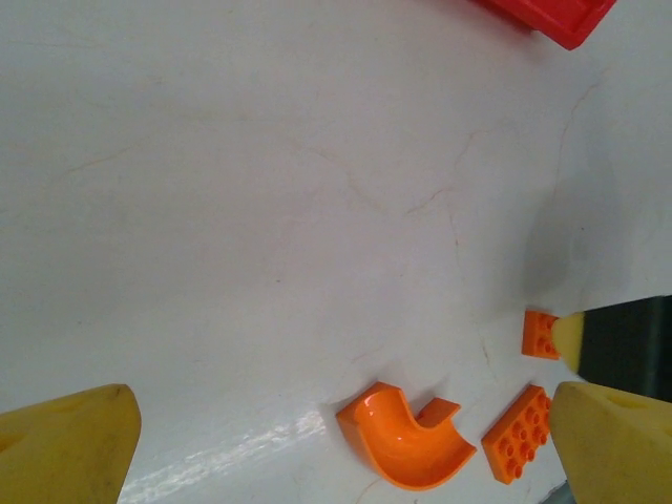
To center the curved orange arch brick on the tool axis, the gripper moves 0.042 meters to the right and 0.120 meters down.
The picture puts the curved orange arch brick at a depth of 0.220 meters.
